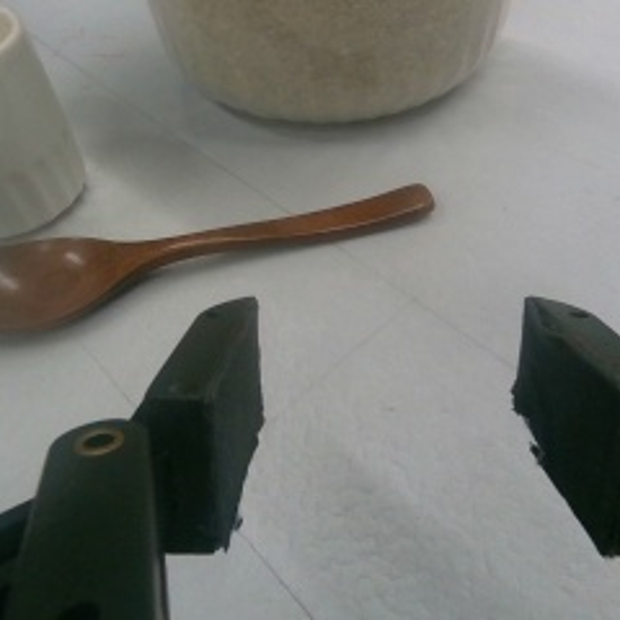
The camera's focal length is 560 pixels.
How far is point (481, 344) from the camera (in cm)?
18.3
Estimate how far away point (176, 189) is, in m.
0.24
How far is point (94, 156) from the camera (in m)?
0.26
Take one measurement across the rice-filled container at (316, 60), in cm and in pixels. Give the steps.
Physical size ≈ 13.7 cm
Edges: (176, 60), (481, 60)
Size in pixels = 481 − 176 = 305 px
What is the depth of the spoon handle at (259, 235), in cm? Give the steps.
Physical size ≈ 11.7 cm
Edges: (125, 263), (431, 200)
Size in pixels = √((431 − 125)² + (263 − 200)²) = 312 px
Distance = focal length × physical size / size in pixels = 560 × 11.7 / 312 = 21.0 cm
